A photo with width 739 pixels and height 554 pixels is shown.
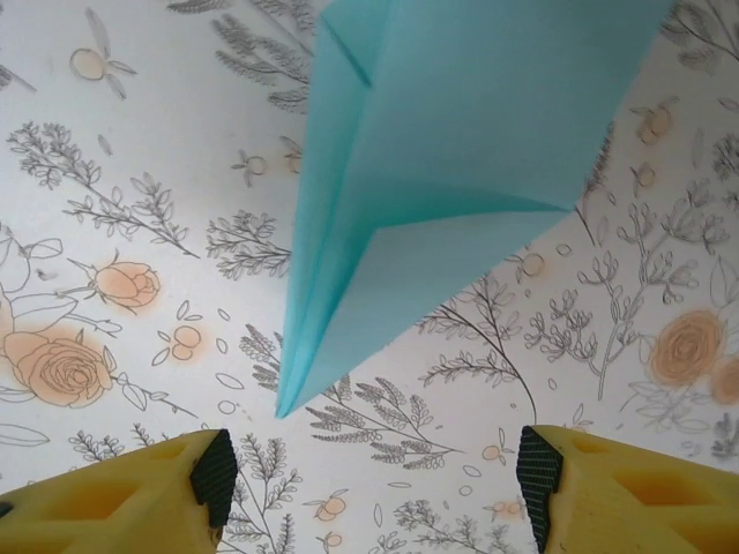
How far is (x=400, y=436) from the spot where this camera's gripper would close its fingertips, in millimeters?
103

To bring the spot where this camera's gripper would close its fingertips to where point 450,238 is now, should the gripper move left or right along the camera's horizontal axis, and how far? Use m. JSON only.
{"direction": "right", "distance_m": 0.026}

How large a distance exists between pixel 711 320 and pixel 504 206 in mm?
126

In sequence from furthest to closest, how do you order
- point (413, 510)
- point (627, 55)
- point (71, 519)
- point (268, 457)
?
point (413, 510), point (268, 457), point (627, 55), point (71, 519)

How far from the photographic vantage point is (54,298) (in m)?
0.144

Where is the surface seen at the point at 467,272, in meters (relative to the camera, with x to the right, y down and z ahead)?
(0.035, -0.001, 0.169)

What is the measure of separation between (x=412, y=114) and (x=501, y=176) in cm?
3.9

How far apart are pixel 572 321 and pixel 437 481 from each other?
3.68 inches

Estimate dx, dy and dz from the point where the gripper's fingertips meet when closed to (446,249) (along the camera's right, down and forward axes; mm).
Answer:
(25, -45, 67)

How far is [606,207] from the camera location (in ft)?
0.570

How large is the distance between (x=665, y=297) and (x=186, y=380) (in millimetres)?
200

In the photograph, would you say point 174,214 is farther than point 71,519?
Yes

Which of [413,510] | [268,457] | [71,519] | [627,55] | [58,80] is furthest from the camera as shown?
[413,510]

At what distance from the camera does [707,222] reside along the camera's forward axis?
0.186 meters

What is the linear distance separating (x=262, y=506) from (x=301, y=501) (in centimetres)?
1.6

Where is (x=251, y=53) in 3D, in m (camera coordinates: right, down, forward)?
(-0.036, -0.066, 0.132)

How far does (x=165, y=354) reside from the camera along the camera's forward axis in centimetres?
15.8

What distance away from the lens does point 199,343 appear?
0.521ft

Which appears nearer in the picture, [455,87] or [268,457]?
[455,87]

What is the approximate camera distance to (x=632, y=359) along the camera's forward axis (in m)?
0.203

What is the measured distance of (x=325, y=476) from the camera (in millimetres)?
190

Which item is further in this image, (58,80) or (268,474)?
(268,474)

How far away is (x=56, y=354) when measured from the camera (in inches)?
5.91

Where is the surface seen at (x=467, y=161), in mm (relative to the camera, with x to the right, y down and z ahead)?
(32, -39, 151)

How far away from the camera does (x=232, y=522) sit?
18.8 centimetres

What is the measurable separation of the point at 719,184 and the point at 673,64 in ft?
0.180

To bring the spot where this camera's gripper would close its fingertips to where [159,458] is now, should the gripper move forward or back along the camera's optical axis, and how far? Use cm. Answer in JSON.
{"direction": "back", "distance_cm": 1.7}
